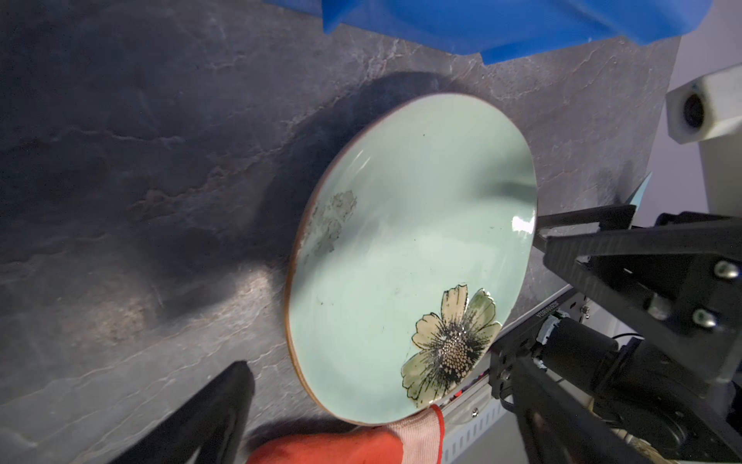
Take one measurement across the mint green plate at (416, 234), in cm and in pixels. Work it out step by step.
Physical span: about 18.1 cm
Opposite edges: (369, 424), (450, 93)
Apparent span = sqrt((450 - 369)^2 + (424 - 93)^2) = 341 px
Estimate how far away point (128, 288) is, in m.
0.103
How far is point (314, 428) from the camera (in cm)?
17.0
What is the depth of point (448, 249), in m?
0.182
